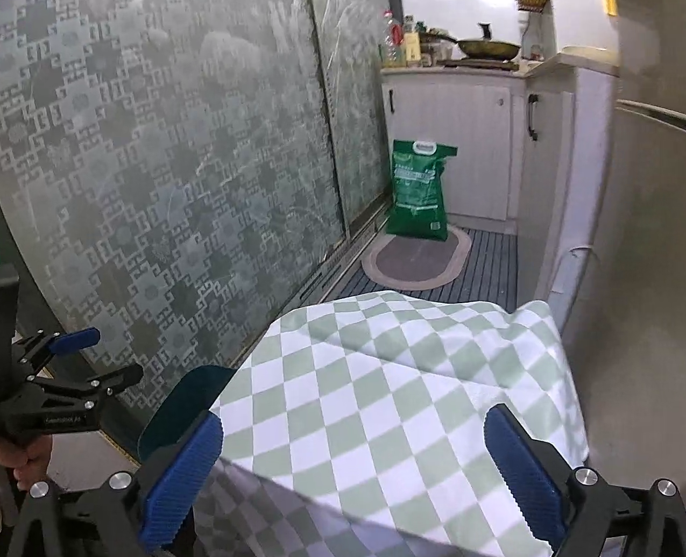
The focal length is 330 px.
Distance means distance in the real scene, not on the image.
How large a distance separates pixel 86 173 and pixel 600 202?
784mm

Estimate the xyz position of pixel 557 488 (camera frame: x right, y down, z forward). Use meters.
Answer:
(0.054, 0.051, 0.057)

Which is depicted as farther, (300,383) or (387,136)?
(387,136)

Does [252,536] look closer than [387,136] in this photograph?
Yes

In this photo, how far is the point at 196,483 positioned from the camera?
0.081 meters

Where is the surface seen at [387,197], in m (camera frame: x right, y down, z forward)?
(0.217, -0.401, 1.587)

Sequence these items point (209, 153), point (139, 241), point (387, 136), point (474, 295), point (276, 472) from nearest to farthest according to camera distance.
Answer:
point (276, 472) < point (139, 241) < point (209, 153) < point (474, 295) < point (387, 136)

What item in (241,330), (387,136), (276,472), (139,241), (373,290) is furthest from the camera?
(387,136)

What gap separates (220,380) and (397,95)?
4.146ft

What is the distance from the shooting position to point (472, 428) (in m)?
0.216

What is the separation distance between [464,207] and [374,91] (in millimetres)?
657

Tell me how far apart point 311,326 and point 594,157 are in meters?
0.473

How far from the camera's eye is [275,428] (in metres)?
0.241

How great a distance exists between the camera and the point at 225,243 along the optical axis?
67.1 centimetres

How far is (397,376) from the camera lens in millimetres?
272

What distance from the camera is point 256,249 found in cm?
76.9

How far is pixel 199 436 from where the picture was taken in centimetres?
9.0

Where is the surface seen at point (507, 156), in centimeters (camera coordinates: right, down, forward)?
(66.3, -51.9, 117.0)

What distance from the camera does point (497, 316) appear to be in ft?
1.042

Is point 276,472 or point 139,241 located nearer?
point 276,472

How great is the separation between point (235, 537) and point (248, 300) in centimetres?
54.7

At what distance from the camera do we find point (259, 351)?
0.306 meters

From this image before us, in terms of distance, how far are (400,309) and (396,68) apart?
1247 mm
